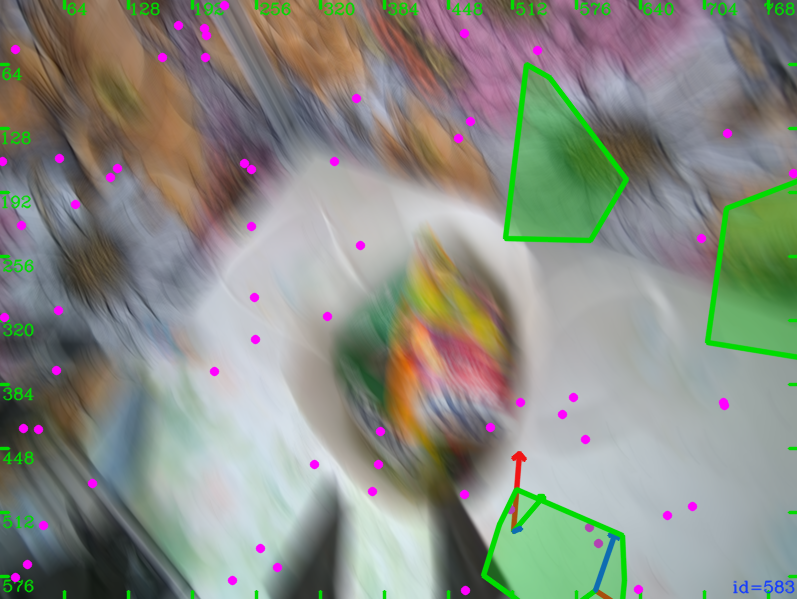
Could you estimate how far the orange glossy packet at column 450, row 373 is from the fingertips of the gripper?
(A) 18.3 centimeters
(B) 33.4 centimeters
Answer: (A)
